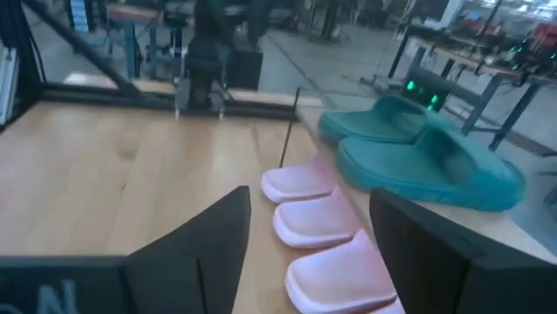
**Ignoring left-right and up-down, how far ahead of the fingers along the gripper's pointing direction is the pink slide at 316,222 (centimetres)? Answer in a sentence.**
Measured along the approach axis, the fingertips are short of the pink slide at 316,222 by 29.4 centimetres.

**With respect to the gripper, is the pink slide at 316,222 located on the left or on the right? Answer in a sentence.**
For alignment with the pink slide at 316,222, the direction of travel is right.

